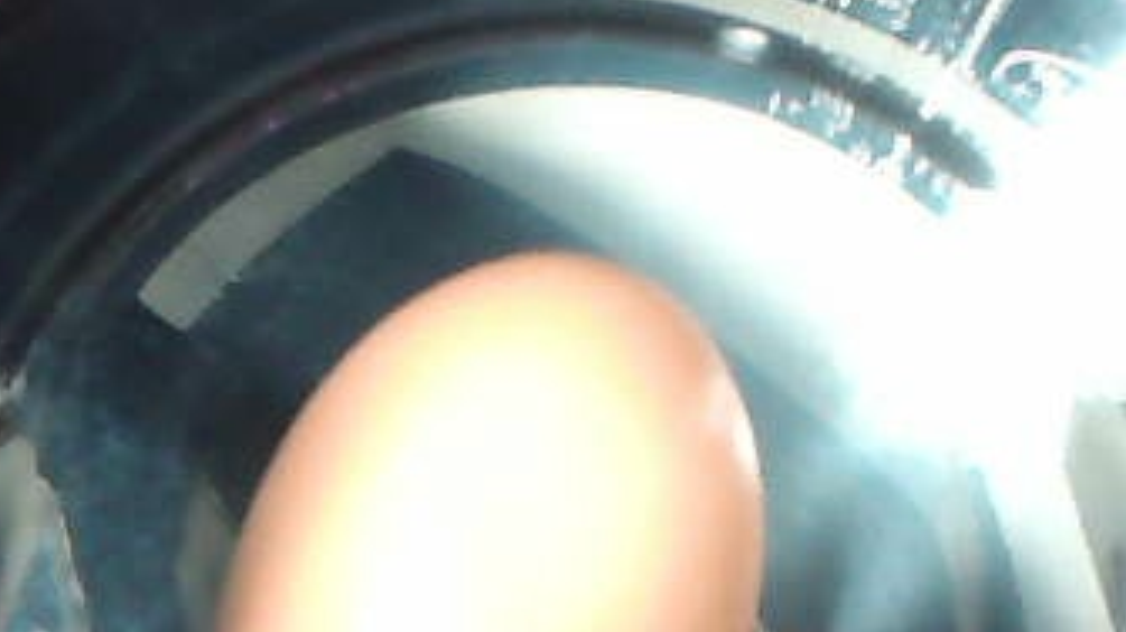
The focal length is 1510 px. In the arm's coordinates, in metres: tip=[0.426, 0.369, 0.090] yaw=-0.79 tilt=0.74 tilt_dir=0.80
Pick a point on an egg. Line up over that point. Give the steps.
Egg: at (489, 593)
Going straight down, the gripper lands at: (563, 438)
Offset right in the image ≈ -0.005 m
Offset up in the image ≈ -0.015 m
Image right, in the arm's axes = (cos(yaw), sin(yaw)) = (cos(-0.79), sin(-0.79)) = (0.704, -0.710)
Image up, in the arm's axes = (-sin(yaw), cos(yaw)) = (0.710, 0.704)
Move = offset right × image right + offset up × image up = -0.005 × (0.704, -0.710) + (-0.015) × (0.710, 0.704) = (-0.014, -0.007) m
Goal = tip + move = (0.426, 0.369) + (-0.014, -0.007) = (0.412, 0.362) m
Distance to move = √((-0.014)² + (-0.007)²) = 0.016 m
Already lined up (within 0.02 m)? 0.016 < 0.02, so yes
